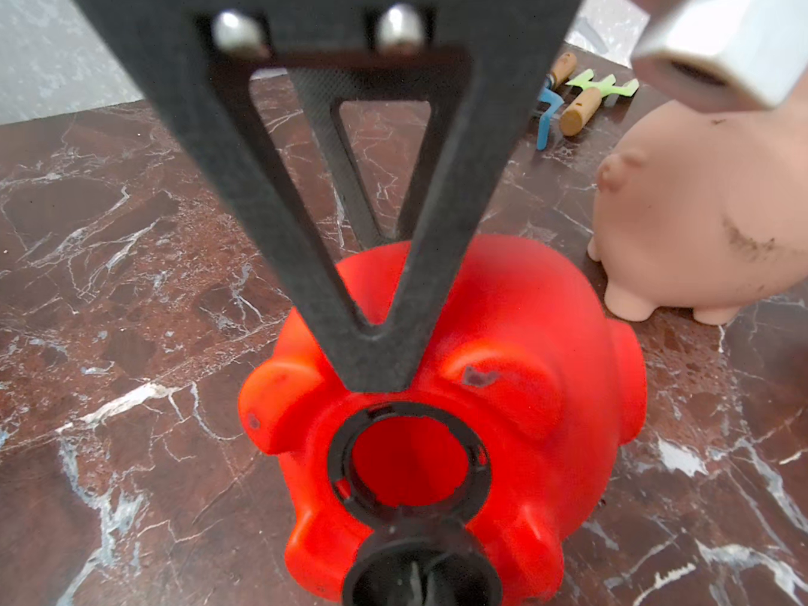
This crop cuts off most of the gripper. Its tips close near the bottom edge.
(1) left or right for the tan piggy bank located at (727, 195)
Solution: right
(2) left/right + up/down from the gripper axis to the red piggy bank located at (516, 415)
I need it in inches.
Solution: right by 0.8 inches, up by 1.4 inches
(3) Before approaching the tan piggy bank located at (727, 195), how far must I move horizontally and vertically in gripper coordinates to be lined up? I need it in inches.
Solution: right by 5.4 inches, up by 2.6 inches
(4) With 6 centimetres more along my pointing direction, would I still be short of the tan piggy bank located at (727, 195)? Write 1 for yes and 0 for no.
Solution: 1
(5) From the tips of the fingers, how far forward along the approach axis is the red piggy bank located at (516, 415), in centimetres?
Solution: 1.2 centimetres
